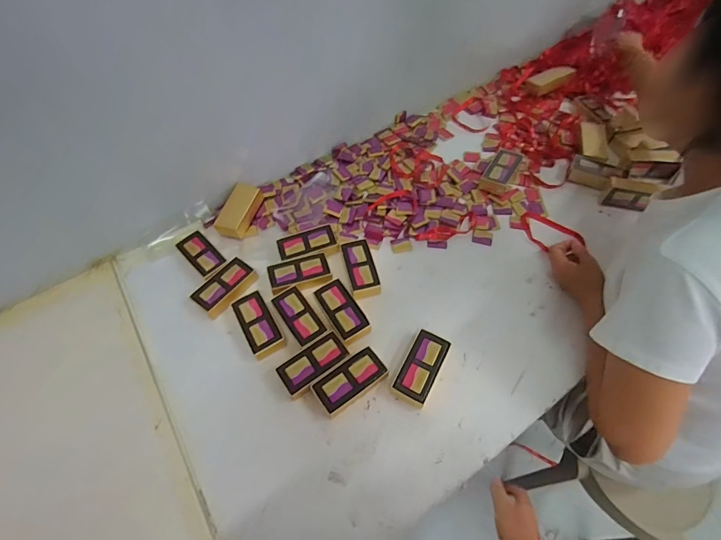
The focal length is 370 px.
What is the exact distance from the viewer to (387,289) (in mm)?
691

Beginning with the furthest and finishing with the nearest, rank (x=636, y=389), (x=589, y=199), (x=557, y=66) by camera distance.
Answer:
(x=557, y=66) > (x=589, y=199) > (x=636, y=389)

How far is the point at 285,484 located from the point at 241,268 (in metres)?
0.376

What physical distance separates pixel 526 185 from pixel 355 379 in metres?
0.579

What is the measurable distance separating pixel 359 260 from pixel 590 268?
402mm

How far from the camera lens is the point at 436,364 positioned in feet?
1.928

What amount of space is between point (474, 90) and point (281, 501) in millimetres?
1050

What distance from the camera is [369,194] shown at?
0.813 meters

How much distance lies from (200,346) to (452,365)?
1.420 ft

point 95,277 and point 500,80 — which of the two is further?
point 500,80

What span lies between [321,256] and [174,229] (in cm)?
35.3

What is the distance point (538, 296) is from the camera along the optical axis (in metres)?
0.670

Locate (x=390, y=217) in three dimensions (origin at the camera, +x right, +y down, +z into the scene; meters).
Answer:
(0.064, -0.110, 0.778)

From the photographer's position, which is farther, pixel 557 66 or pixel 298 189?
pixel 557 66

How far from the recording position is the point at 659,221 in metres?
0.484

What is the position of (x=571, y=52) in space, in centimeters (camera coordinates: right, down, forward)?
(59.3, -61.1, 103.5)

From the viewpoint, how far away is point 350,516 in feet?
1.658

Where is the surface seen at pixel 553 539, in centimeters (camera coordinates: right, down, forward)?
(54.9, 76.7, 104.9)

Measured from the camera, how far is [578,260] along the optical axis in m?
0.653

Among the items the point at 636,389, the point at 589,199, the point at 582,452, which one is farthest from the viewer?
the point at 589,199

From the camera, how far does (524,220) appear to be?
77.5 cm

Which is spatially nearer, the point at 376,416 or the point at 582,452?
the point at 376,416

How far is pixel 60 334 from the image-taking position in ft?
2.144
